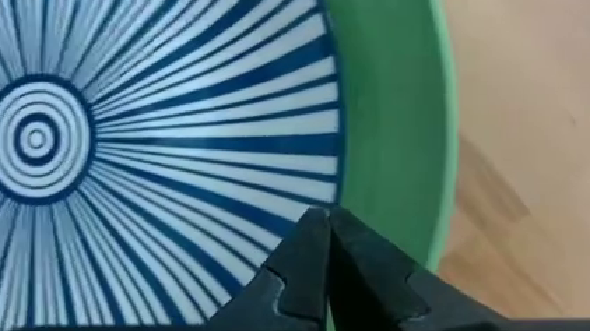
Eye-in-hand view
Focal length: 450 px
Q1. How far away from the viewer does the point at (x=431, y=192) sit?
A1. Approx. 114 millimeters

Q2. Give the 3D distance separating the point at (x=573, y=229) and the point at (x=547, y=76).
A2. Approx. 47 millimeters

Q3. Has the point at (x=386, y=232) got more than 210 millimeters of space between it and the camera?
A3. No

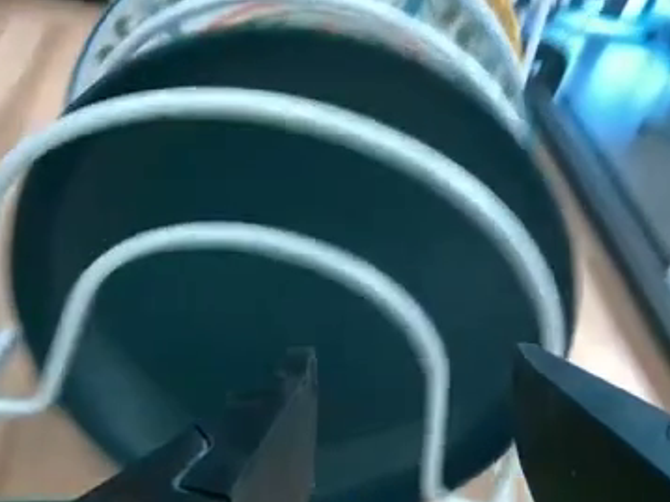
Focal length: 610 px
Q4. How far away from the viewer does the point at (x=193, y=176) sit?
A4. Approx. 176 millimeters

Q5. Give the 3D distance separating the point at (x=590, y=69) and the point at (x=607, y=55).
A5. Approx. 301 millimeters

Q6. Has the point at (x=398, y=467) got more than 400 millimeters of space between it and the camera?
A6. No

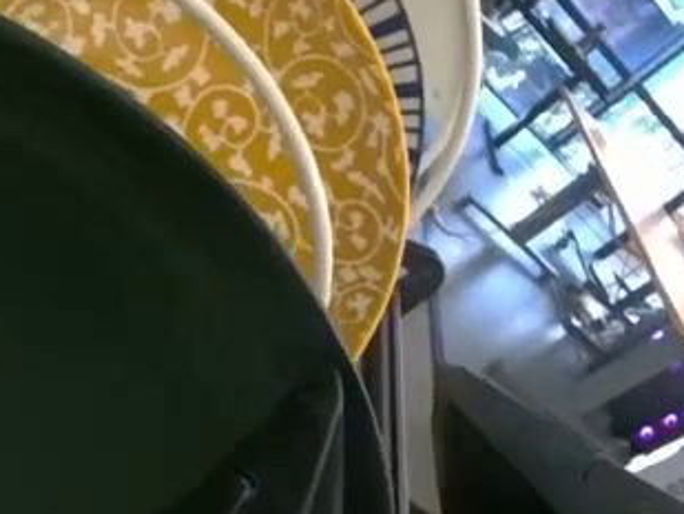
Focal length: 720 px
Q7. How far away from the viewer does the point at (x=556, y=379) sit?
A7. Approx. 3146 millimeters

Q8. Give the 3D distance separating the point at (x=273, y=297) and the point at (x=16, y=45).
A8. Approx. 55 millimeters

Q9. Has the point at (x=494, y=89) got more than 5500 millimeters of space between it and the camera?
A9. No

